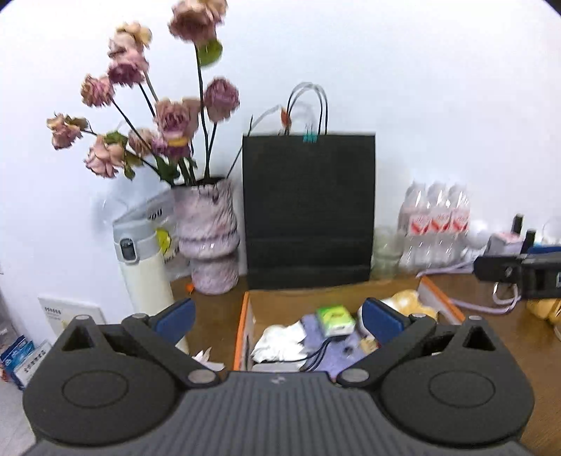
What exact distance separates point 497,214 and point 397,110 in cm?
44.2

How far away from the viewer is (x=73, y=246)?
25.80 inches

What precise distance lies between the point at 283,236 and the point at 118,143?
35.0 centimetres

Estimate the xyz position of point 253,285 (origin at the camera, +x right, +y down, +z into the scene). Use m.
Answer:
(-0.054, 0.103, 0.538)

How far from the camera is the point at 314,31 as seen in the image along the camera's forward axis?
44.5 cm

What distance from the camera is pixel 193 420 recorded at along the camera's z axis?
43 millimetres

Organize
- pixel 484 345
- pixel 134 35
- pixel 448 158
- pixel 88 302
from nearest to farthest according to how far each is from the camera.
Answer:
pixel 484 345
pixel 134 35
pixel 448 158
pixel 88 302

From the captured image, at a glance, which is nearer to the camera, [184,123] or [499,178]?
[184,123]

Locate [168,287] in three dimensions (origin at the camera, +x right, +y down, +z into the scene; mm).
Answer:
(-154, 71, 336)

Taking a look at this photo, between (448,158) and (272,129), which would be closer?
(272,129)

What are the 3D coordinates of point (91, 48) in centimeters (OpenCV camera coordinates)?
(-51.7, -51.7, 43.4)

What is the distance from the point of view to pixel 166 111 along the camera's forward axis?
12.96 inches

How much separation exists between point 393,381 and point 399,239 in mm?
597

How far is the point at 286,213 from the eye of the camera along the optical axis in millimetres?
493

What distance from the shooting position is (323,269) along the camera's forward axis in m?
0.52

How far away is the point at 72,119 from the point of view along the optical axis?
1.110 feet

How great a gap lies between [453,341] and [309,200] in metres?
0.43

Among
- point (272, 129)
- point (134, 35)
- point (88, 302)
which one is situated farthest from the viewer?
point (88, 302)

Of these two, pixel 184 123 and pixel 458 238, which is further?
pixel 458 238

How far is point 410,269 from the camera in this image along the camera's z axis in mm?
602

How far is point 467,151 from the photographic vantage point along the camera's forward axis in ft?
1.71

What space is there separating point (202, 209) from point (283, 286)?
0.23 meters

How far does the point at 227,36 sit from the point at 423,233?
639 millimetres
